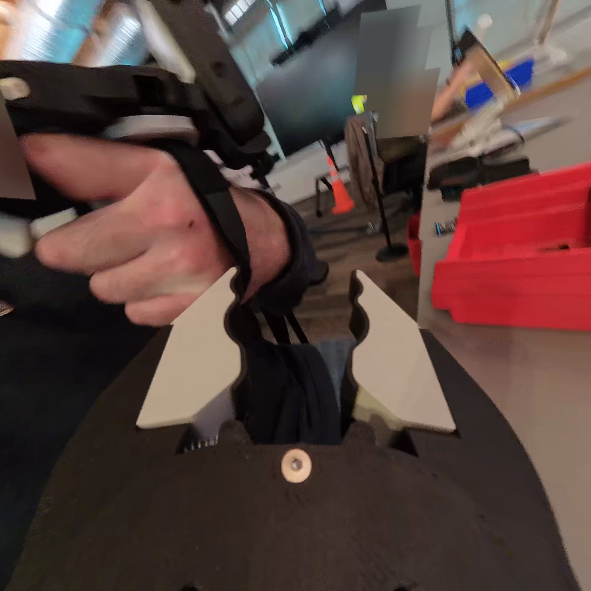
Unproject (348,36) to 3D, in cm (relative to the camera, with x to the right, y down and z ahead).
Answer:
(57.9, -280.8, 268.8)

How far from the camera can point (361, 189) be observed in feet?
7.75

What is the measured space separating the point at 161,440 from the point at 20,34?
4.20m

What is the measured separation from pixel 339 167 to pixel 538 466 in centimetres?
429.3

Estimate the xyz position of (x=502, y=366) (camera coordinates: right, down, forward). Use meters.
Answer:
(0.218, 0.075, 0.261)

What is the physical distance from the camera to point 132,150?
0.11 metres

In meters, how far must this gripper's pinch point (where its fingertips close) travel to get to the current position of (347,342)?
0.28

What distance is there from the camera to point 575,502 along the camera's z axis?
17.0cm

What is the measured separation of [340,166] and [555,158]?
12.169 feet

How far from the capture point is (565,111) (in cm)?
83.1

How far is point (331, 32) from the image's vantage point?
8.943 ft

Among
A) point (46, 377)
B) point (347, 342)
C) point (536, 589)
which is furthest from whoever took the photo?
point (347, 342)

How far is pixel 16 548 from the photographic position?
15.1 centimetres

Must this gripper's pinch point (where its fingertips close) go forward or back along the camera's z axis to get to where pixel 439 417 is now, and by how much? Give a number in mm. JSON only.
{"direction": "back", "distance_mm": 90}

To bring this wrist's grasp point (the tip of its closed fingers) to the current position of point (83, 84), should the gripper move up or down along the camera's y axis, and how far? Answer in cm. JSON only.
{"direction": "up", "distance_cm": 6.4}

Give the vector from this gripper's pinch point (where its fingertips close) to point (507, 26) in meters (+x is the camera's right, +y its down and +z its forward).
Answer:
(2.693, -3.398, 2.999)

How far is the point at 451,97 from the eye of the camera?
4.868 feet

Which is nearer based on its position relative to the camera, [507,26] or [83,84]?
[83,84]

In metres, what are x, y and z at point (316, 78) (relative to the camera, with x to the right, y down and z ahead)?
(0.253, -2.648, 3.023)

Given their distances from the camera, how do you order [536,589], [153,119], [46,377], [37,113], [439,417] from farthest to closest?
[46,377] → [153,119] → [37,113] → [439,417] → [536,589]

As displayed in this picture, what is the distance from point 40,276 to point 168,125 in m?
0.19

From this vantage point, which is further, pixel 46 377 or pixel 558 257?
pixel 558 257

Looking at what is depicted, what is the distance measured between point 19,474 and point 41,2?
3.87 meters

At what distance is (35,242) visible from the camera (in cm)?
11.6

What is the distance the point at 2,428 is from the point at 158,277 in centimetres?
15.7

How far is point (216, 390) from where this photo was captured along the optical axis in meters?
0.07

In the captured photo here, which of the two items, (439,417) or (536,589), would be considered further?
(439,417)
